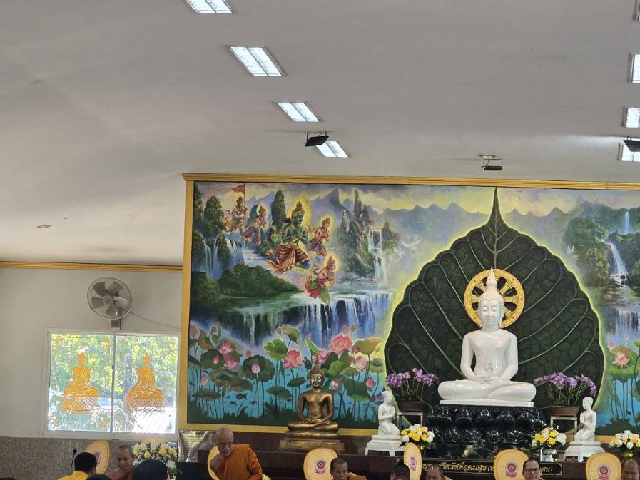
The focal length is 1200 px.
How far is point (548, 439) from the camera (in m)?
11.078
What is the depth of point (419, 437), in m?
11.164
